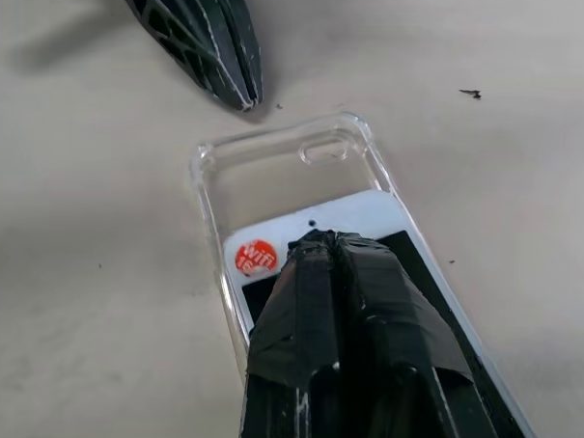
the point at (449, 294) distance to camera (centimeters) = 10
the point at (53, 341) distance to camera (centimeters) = 9
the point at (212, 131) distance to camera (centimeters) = 12
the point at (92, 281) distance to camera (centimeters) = 10
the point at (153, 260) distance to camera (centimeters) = 10
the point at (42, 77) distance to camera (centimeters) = 12
